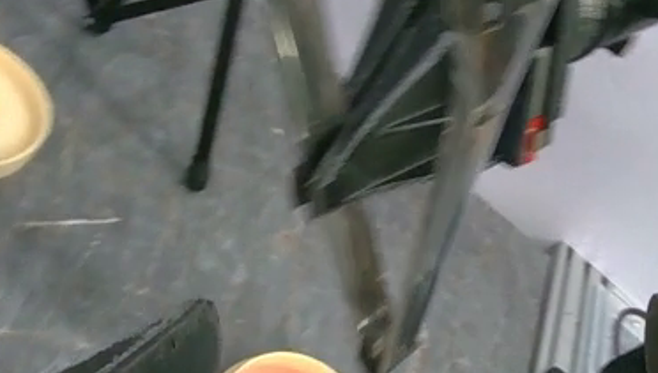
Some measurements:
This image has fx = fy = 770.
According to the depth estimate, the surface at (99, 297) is 51.6 cm from the camera.
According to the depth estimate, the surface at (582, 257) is 89.8 cm from the camera.
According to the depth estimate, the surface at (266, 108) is 73.0 cm from the camera.
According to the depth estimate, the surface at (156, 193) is 59.5 cm from the camera.
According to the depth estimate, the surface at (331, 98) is 26.8 cm from the camera.
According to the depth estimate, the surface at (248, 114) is 70.9 cm from the camera.
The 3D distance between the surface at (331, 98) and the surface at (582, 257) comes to 71.1 cm.
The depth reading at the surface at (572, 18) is 27.8 cm.
